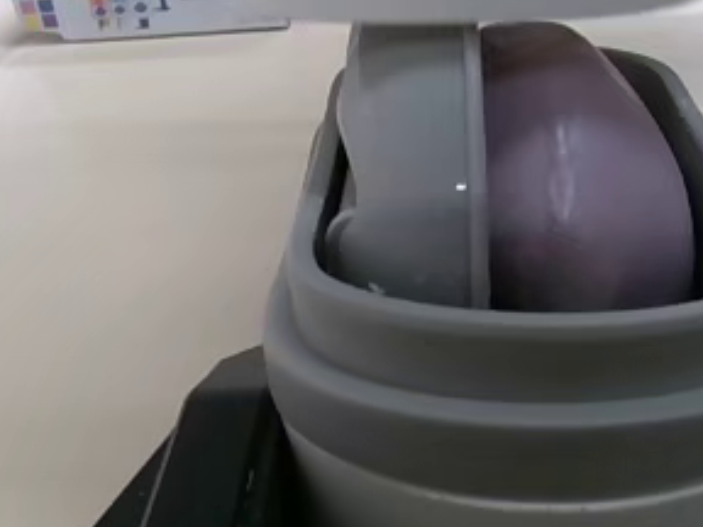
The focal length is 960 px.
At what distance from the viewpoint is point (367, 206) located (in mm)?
70

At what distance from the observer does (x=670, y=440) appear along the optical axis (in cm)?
6.0

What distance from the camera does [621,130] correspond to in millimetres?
73

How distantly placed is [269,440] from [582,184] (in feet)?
0.099

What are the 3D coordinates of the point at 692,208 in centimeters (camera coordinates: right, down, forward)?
(2.8, -0.5, 7.7)

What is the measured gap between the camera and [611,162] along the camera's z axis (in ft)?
0.231

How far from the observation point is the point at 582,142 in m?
0.071

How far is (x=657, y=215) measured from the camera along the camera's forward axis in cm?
7.0

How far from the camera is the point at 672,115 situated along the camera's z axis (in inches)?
3.24

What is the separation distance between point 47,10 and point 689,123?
1.245ft

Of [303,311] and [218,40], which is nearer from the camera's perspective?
[303,311]

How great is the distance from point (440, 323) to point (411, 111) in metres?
0.017

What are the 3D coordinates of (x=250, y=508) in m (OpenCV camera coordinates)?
(-0.007, 0.017, 0.066)

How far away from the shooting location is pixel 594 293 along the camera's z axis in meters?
0.069

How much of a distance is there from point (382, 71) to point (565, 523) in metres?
0.034

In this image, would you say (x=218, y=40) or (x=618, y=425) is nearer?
(x=618, y=425)

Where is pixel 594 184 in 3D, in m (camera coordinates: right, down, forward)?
(0.018, -0.006, 0.069)

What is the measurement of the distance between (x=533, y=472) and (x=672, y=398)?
1.0cm

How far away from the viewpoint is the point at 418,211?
0.069 metres
